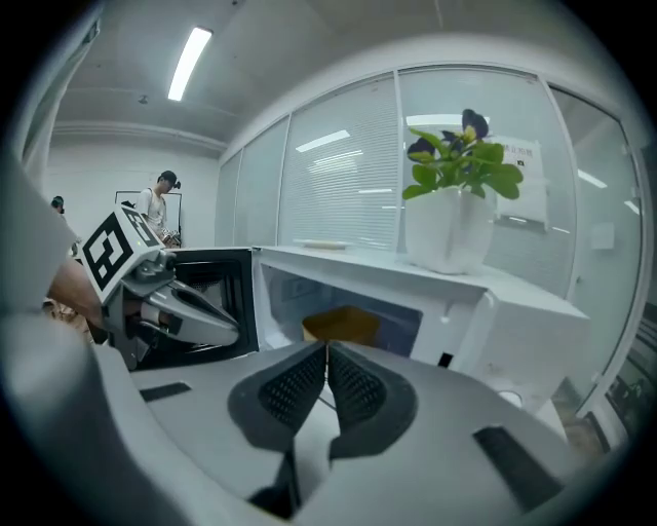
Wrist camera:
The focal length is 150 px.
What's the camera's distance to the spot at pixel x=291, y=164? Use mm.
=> Roughly 1266 mm.
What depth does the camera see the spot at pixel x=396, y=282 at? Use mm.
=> Around 128 mm.
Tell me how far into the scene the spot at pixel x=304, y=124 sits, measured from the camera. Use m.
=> The spot at pixel x=304, y=124 sits about 1.130 m away.
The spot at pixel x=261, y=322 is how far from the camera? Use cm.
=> Depth: 30.9 cm.
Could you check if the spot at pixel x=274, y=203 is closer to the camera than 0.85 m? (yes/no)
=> No.
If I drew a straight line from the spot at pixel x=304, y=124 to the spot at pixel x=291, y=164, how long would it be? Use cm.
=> Looks like 40.8 cm.
